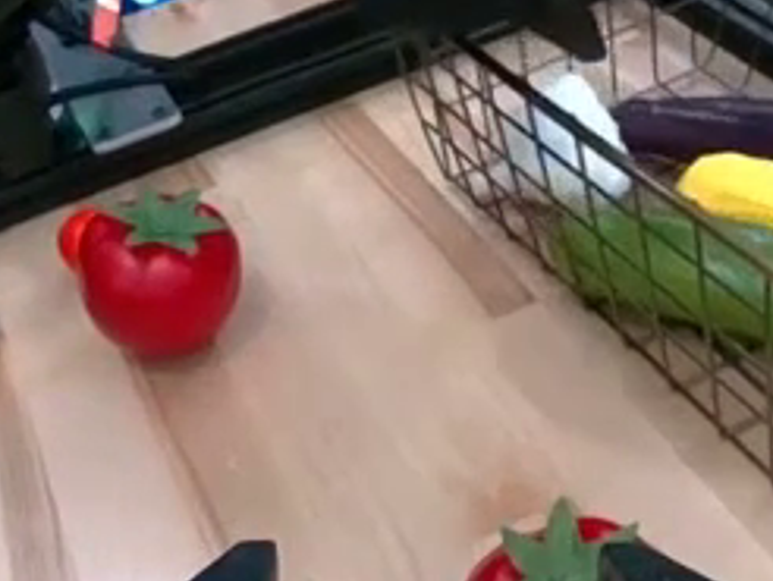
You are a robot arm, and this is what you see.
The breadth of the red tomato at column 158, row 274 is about 3 in.
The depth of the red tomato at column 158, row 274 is 16 in.
